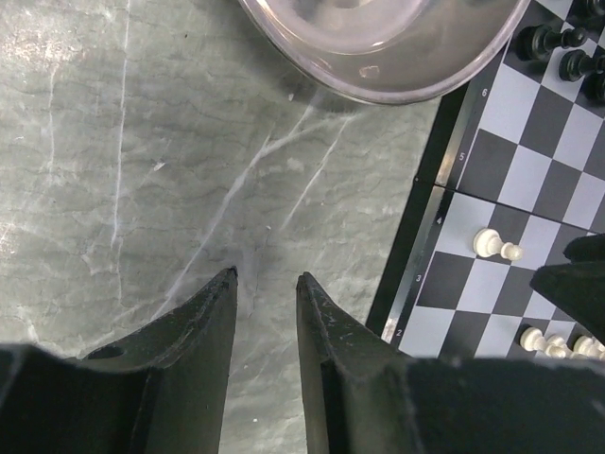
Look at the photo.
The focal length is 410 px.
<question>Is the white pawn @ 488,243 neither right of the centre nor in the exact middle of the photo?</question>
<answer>no</answer>
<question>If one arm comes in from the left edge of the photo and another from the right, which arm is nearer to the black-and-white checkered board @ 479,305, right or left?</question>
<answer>right</answer>
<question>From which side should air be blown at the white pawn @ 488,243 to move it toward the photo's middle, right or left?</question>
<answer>right</answer>
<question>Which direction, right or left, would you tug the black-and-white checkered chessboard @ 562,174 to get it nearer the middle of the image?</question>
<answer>left</answer>
